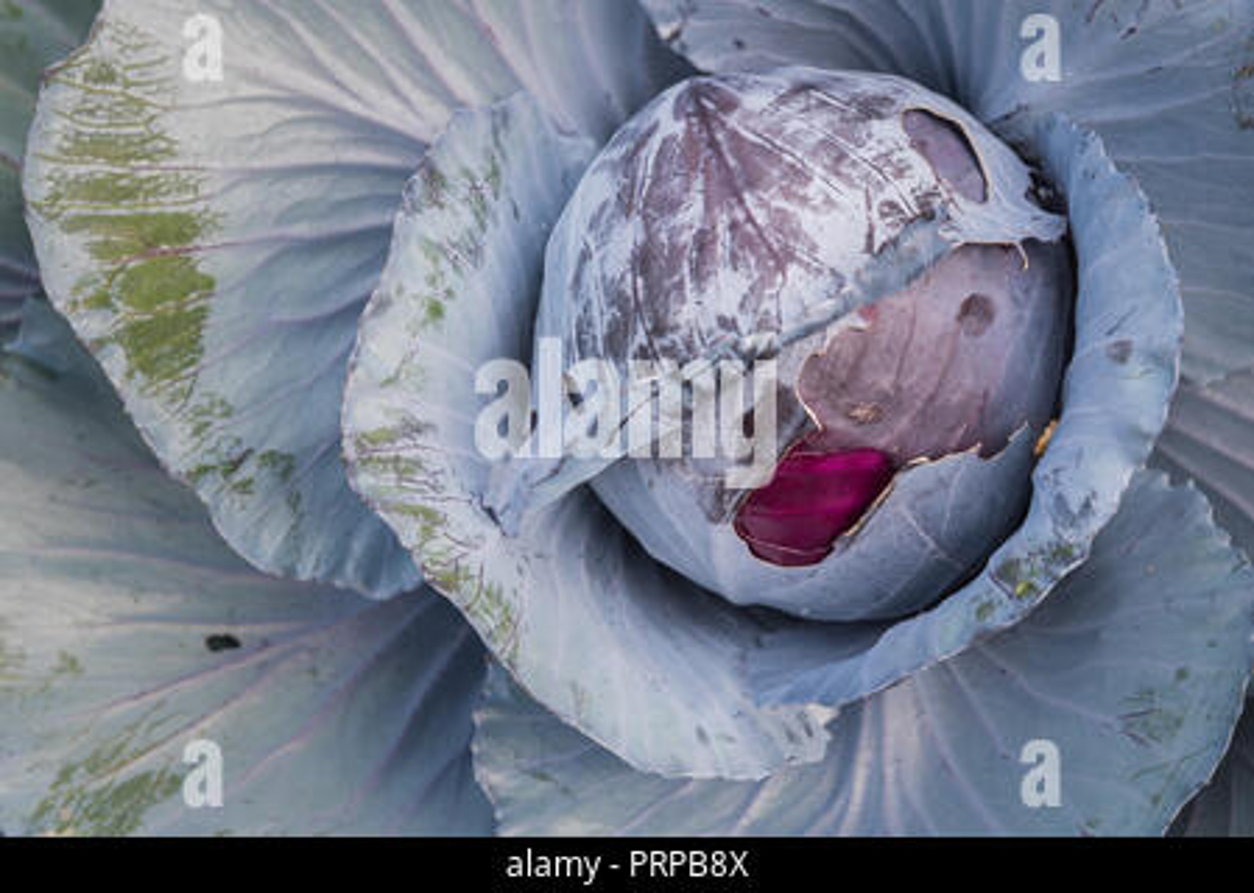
camera depth of the outer cabbage leaf at pixel (568, 548)	24 inches.
